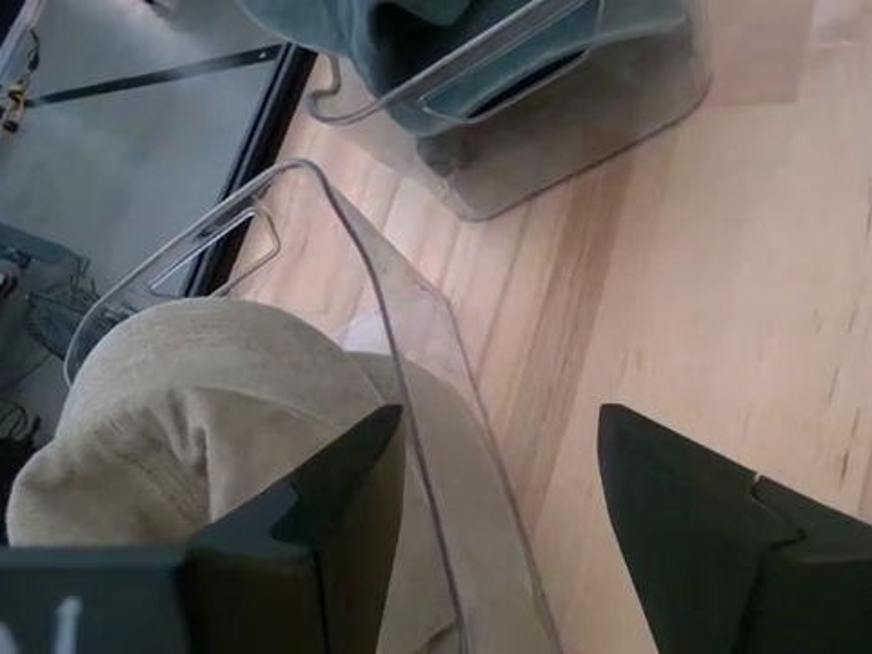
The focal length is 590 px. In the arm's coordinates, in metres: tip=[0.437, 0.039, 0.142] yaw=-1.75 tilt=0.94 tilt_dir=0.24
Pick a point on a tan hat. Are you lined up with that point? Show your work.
Tan hat: pixel (177, 427)
Spot straight below the gripper: (669, 538)
Gap right in the picture ~ -0.113 m
Gap up in the picture ~ 0.023 m
Picture right, in the arm's axes = (cos(yaw), sin(yaw)) = (cos(-1.75), sin(-1.75)) = (-0.178, -0.984)
Picture up, in the arm's axes = (-sin(yaw), cos(yaw)) = (0.984, -0.178)
Move = gap right * picture right + gap up * picture up = -0.113 * (-0.178, -0.984) + 0.023 * (0.984, -0.178) = (0.043, 0.107) m
New position = tip + move = (0.437, 0.039) + (0.043, 0.107) = (0.480, 0.146) m
Length of the move = sqrt(0.043**2 + 0.107**2) = 0.115 m
Lined up (within 0.02 m)? 0.115 >= 0.02, so no
